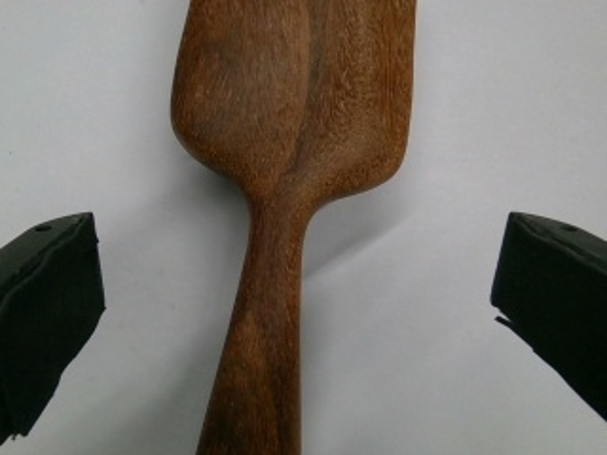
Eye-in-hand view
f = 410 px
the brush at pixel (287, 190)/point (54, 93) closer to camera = The brush at pixel (287, 190).
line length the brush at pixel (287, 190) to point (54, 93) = 4.3 in.
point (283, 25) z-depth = 5.4 in.
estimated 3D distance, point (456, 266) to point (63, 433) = 5.9 in.
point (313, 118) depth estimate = 5.2 in.
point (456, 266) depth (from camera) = 6.6 in.
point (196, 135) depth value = 5.1 in.
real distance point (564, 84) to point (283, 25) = 6.3 in.
